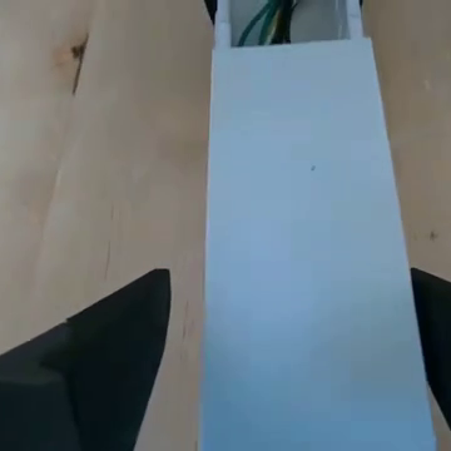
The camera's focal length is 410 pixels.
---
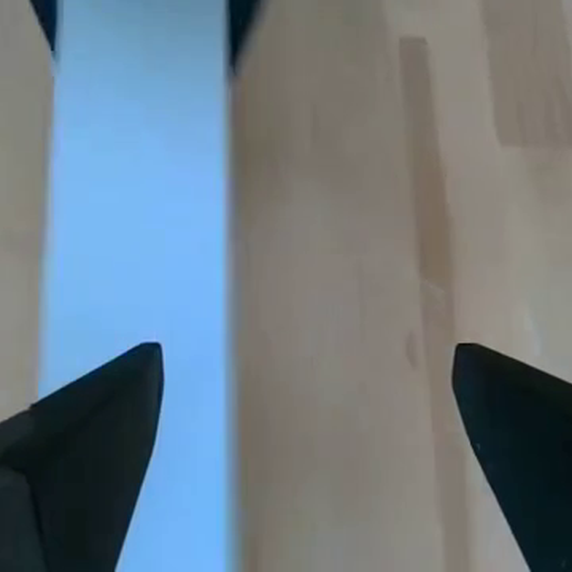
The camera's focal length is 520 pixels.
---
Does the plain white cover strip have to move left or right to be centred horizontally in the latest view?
right
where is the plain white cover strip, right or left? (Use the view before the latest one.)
right
